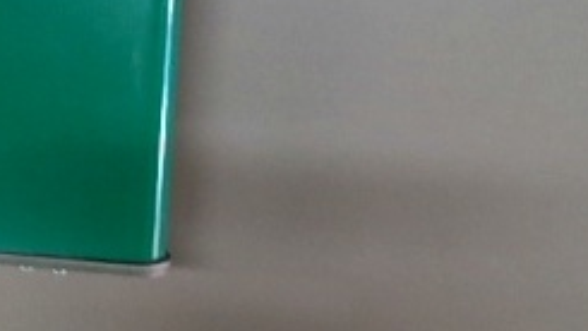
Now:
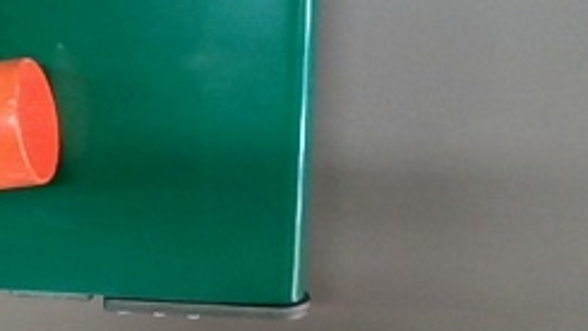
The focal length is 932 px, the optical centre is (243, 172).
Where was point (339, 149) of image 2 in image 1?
[216, 124]
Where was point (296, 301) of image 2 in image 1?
[157, 258]
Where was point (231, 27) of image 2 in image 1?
out of view
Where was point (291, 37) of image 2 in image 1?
[154, 7]
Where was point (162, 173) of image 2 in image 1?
[28, 132]
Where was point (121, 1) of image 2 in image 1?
out of view
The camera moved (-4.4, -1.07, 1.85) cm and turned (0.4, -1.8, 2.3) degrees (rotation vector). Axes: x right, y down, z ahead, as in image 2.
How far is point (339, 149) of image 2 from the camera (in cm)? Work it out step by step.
In image 1: (216, 124)
Lens distortion: small
Corrected for the turn = (216, 124) rotated by (-0.4, 1.8, -2.3) degrees = (244, 131)
Shift in x = 244 − 339 = -95 px
Pixels from centre = 244 − 243 = 1 px
Depth = (focal length × move right − pixels from centre × move ahead) / shift = (932 × (-4.4) − 1 × 1.85) / (-95) = (-4100.8 − 1.85) / (-95) = -4102.65 / (-95) = 43.2 cm
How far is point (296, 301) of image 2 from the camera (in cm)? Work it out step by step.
In image 1: (157, 258)
Lens distortion: small
Corrected for the turn = (157, 258) rotated by (-0.4, 1.8, -2.3) degrees = (190, 267)
Shift in x = 190 − 296 = -106 px
Pixels from centre = 190 − 243 = -53 px
Depth = (focal length × move right − pixels from centre × move ahead) / shift = (932 × (-4.4) − (-53) × 1.85) / (-106) = (-4100.8 − (-98.05)) / (-106) = -4002.75 / (-106) = 37.8 cm
